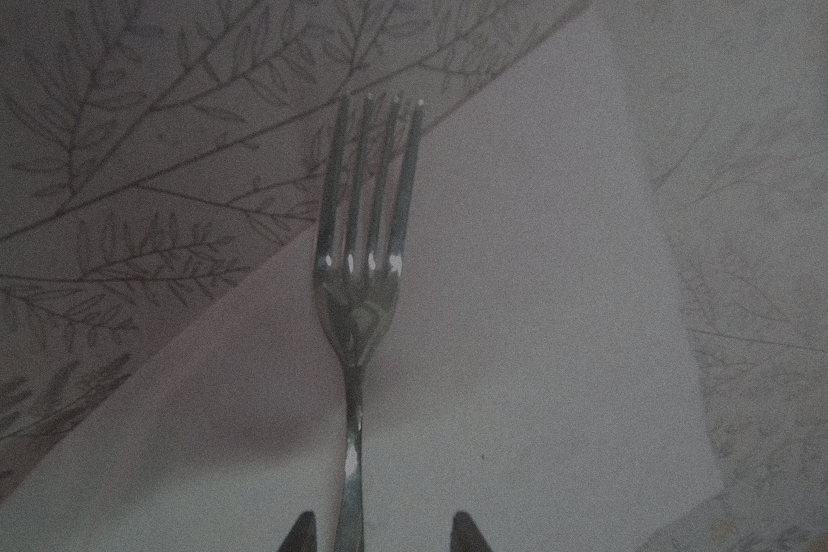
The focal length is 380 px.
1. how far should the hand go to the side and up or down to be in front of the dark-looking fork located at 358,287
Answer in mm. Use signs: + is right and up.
-6, 50
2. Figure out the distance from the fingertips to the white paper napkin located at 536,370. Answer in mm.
67
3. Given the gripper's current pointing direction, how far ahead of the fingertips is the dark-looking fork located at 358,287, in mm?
29
